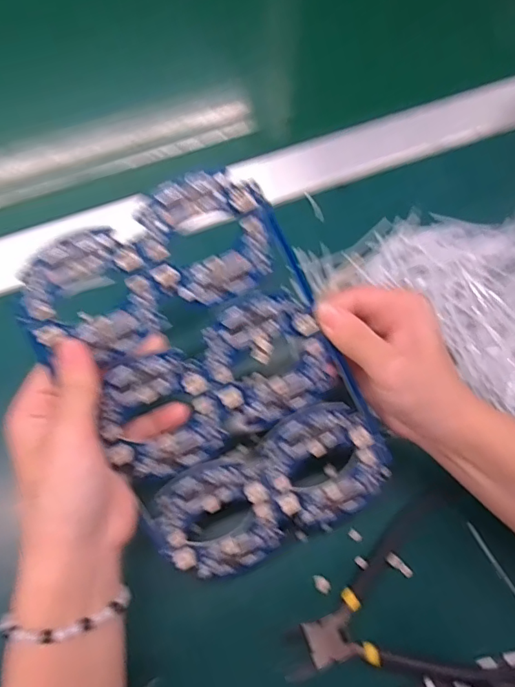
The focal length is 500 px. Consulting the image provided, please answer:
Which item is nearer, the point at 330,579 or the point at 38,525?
the point at 38,525

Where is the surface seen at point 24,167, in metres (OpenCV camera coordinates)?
(-0.185, -0.139, 0.398)

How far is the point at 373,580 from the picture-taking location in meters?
0.31

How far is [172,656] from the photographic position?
0.994ft

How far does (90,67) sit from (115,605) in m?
1.05

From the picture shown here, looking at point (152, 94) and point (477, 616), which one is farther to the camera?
point (152, 94)

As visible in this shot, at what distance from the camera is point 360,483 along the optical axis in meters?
0.28

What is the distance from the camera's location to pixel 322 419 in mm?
273

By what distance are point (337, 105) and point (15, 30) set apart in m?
0.61

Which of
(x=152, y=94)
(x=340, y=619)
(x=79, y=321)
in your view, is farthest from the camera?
(x=152, y=94)

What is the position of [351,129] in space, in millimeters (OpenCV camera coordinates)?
(171, -389, 908)

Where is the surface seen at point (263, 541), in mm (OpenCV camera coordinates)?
(4, 112, 283)

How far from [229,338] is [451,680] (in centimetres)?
24.1

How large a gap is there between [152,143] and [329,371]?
0.26 m

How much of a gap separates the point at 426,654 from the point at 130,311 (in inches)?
10.61

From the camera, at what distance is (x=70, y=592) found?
225 mm

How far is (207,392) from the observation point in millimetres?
259

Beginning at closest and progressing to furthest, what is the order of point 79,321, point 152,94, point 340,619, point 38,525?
point 38,525 → point 79,321 → point 340,619 → point 152,94

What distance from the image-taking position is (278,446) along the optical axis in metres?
0.27

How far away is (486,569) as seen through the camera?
12.61 inches

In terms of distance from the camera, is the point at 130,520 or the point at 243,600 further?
the point at 243,600

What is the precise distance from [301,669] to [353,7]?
84.7 cm

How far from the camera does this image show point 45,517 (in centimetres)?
22.1
